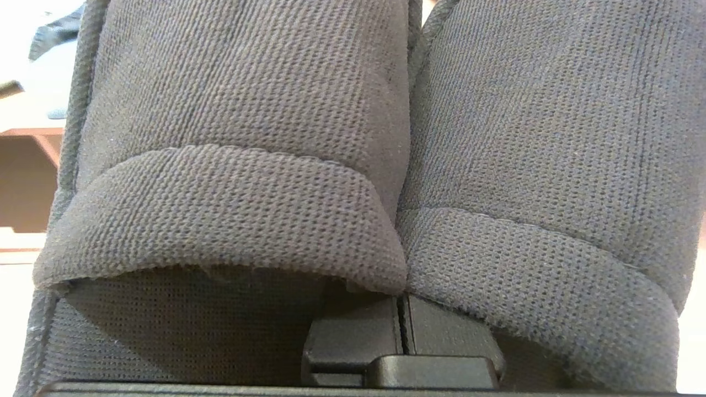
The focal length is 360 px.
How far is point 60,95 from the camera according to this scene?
64.1 cm
